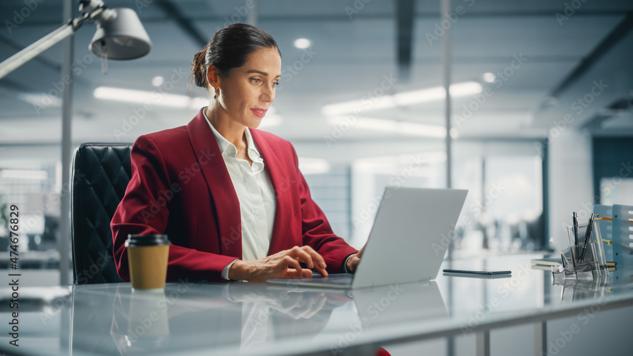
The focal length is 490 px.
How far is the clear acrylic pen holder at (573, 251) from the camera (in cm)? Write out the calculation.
Edges: (572, 226), (581, 275)
Real size parallel to the image plane ≈ 12.9 cm
Size in pixels = sqrt((581 - 572)^2 + (275 - 226)^2) = 50 px
Distance = focal length * real size / size in pixels = 490 * 12.9 / 50 = 126.4 cm
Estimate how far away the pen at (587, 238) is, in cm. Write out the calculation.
Edges: (592, 213), (579, 263)
Real size parallel to the image plane ≈ 13.4 cm
Size in pixels = sqrt((592 - 579)^2 + (263 - 213)^2) = 52 px
Distance = focal length * real size / size in pixels = 490 * 13.4 / 52 = 126.3 cm
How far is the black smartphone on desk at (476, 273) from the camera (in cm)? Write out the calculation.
Edges: (442, 272), (511, 274)
Real size parallel to the image plane ≈ 18.5 cm
Size in pixels = sqrt((511 - 442)^2 + (274 - 272)^2) = 69 px
Distance = focal length * real size / size in pixels = 490 * 18.5 / 69 = 131.4 cm
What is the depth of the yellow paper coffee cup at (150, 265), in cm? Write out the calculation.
Edges: (147, 234), (147, 290)
Real size parallel to the image plane ≈ 11.3 cm
Size in pixels = 290 - 234 = 56 px
Distance = focal length * real size / size in pixels = 490 * 11.3 / 56 = 98.9 cm
